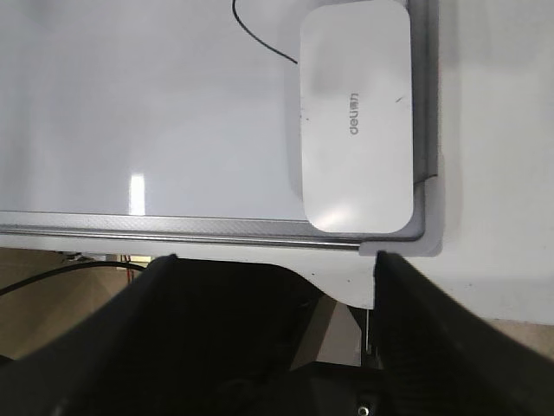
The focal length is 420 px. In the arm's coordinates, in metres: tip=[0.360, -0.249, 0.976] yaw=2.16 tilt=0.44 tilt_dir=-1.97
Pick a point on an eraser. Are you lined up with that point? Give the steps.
Eraser: at (355, 113)
Going straight down, the gripper lands at: (325, 221)
Gap right in the picture ≈ 0.016 m
Gap up in the picture ≈ 0.062 m
Picture right, in the arm's axes = (cos(yaw), sin(yaw)) = (cos(2.16), sin(2.16)) = (-0.556, 0.831)
Picture up, in the arm's axes = (-sin(yaw), cos(yaw)) = (-0.831, -0.556)
Move = gap right × picture right + gap up × picture up = 0.016 × (-0.556, 0.831) + 0.062 × (-0.831, -0.556) = (-0.060, -0.021) m
Goal = tip + move = (0.360, -0.249) + (-0.060, -0.021) = (0.300, -0.270) m
Length of the move = √((-0.060)² + (-0.021)²) = 0.064 m
Lined up (within 0.02 m)? 0.064 ≥ 0.02, so no
